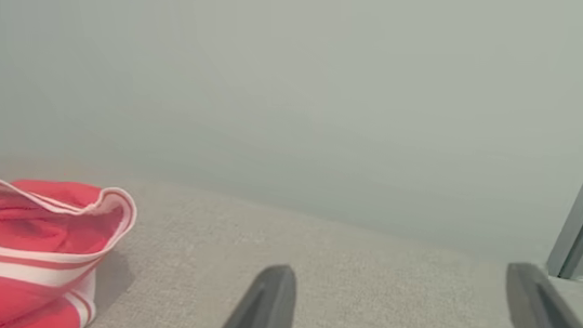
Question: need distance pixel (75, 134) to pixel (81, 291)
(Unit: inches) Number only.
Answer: 20.6

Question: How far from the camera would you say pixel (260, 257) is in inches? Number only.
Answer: 15.6

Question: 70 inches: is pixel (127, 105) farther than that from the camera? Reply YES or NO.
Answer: NO

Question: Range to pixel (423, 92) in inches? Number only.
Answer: 27.4

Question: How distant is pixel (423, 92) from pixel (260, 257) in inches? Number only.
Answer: 15.4

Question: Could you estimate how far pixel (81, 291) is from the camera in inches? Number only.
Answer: 12.4

